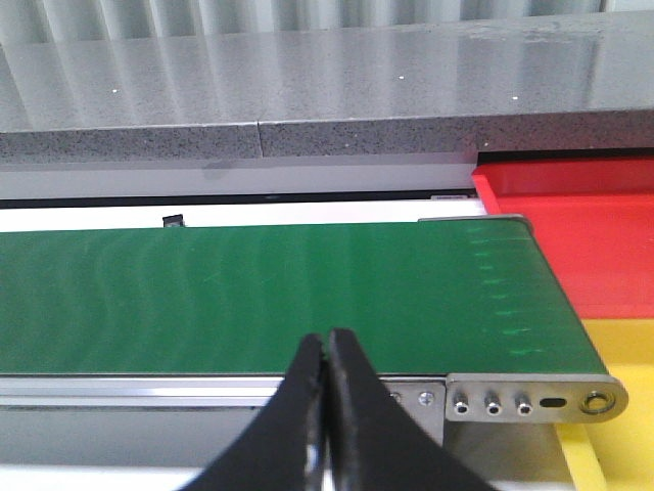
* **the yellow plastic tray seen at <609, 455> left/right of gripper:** right
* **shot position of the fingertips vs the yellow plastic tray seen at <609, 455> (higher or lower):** higher
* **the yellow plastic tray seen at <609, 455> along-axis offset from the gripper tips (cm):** 11.4
